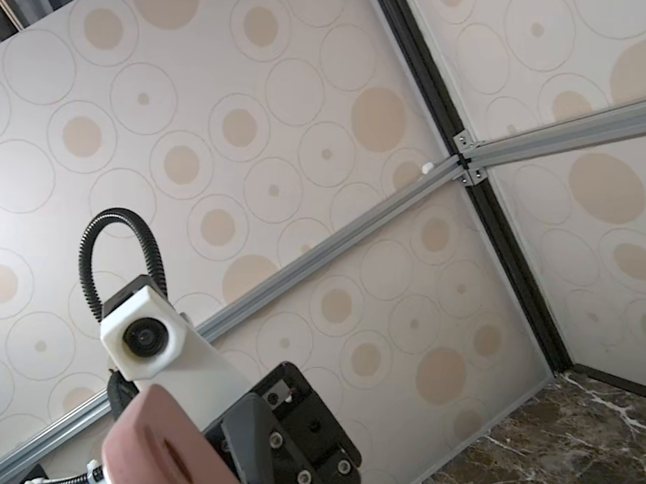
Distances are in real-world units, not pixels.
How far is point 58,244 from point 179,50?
348 mm

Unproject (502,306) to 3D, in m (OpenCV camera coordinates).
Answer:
(0.336, 0.120, 0.952)

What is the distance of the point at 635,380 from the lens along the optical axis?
847 mm

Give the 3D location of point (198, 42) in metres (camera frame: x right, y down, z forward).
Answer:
(-0.205, -0.301, 0.752)

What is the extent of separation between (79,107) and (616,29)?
708mm

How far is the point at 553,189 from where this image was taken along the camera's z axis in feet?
2.588

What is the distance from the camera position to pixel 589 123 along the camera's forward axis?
2.101 ft

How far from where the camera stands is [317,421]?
24.0 cm

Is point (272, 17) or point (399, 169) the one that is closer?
point (272, 17)

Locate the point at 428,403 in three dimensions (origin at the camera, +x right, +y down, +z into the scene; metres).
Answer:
(0.192, 0.288, 0.903)

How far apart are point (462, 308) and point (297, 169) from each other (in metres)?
0.402

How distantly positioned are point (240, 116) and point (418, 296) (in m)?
0.443

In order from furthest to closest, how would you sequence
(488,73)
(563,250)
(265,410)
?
(563,250)
(488,73)
(265,410)

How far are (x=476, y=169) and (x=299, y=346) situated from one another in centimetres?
43.1

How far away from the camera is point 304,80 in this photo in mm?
815

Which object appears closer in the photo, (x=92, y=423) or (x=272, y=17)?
(x=92, y=423)

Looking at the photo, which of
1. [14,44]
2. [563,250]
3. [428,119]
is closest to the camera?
[14,44]

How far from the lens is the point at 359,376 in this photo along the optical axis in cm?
85.7

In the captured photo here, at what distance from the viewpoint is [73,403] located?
0.692 m

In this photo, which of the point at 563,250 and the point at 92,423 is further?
the point at 563,250

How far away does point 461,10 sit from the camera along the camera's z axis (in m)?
0.764

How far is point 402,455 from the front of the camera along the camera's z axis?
887mm

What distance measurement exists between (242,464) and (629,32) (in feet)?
2.025
